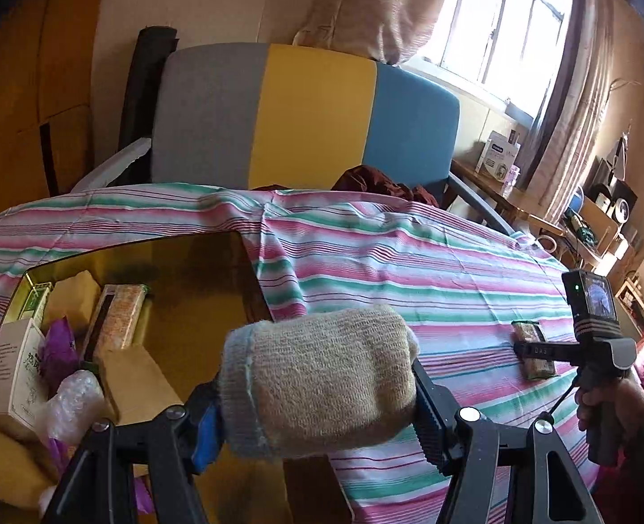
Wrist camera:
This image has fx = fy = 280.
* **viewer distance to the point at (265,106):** 31 inches
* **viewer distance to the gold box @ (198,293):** 10 inches
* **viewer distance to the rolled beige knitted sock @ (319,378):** 3 inches
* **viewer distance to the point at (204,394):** 3 inches
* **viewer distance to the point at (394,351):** 3 inches
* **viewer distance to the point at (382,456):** 6 inches
